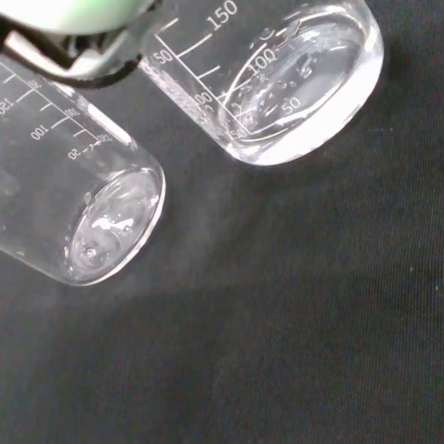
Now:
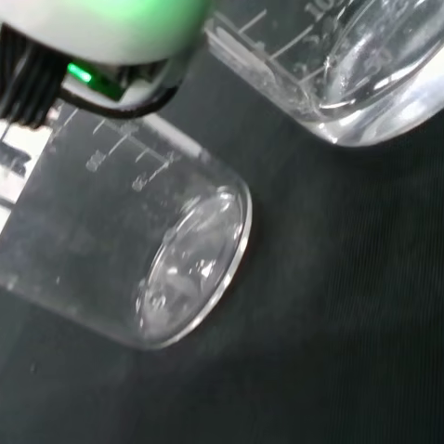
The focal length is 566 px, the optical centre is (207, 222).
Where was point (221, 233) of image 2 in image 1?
[140, 204]
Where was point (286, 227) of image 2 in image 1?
[190, 206]
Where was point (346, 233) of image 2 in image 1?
[230, 219]
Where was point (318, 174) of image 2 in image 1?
[216, 170]
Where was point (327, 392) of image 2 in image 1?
[206, 323]
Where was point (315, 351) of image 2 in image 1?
[201, 297]
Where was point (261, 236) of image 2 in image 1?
[170, 210]
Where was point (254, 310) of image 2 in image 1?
[162, 265]
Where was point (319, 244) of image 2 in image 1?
[212, 224]
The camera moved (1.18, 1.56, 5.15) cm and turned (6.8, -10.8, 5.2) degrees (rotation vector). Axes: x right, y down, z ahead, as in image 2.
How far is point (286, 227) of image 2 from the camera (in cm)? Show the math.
In image 1: (190, 206)
Lens distortion: small
With the camera's turn undone = (190, 206) rotated by (-6.8, 10.8, -5.2) degrees = (299, 270)
Parallax in y = 270 - 227 = 43 px
Pixels from centre = 270 - 222 = 48 px
Depth = (focal length · move down - pixels from centre · move ahead) / parallax = (566 · 1.56 - 48 · 5.15) / 43 = (882.96 - 247.2) / 43 = 635.76 / 43 = 14.8 cm
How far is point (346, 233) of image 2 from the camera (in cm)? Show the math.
In image 1: (230, 219)
Lens distortion: small
With the camera's turn undone = (230, 219) rotated by (-6.8, 10.8, -5.2) degrees = (342, 280)
Parallax in y = 280 - 233 = 47 px
Pixels from centre = 280 - 222 = 58 px
Depth = (focal length · move down - pixels from centre · move ahead) / parallax = (566 · 1.56 - 58 · 5.15) / 47 = (882.96 - 298.7) / 47 = 584.26 / 47 = 12.4 cm
